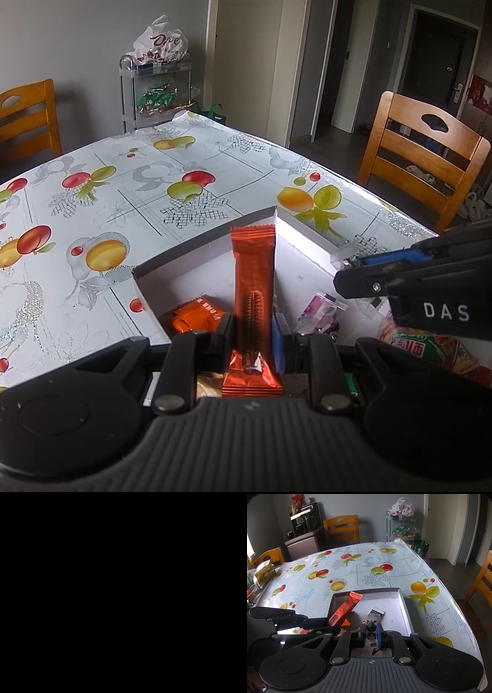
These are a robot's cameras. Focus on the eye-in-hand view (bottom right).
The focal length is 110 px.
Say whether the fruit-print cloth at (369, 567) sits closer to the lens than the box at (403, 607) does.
no
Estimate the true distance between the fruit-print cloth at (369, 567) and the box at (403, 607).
0.249 m
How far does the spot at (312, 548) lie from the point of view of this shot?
1.045 m
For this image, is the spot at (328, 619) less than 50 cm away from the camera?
yes
